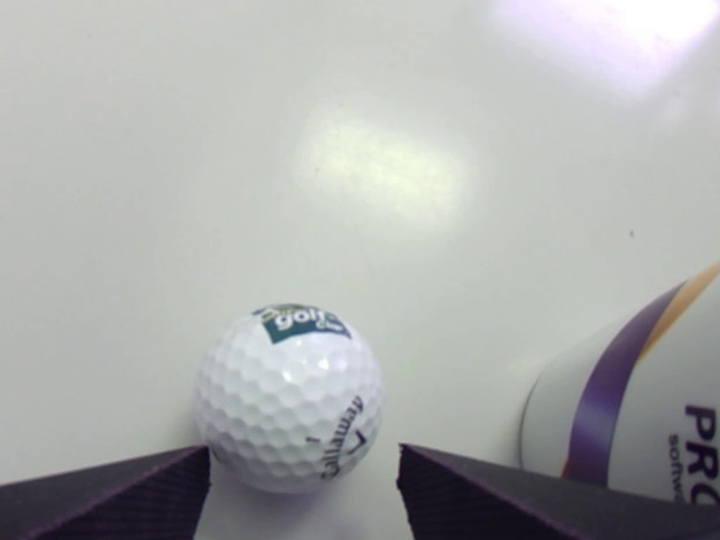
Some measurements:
Looking at the white golf ball, how wide is it? (in centimeters) Reply in plain English. -> The white golf ball has a width of 4.4 cm.
Give me the range from the camera to the white golf ball. (in centimeters) Reply in plain English. -> Relative to the camera, the white golf ball sits at a depth of 11.4 cm.
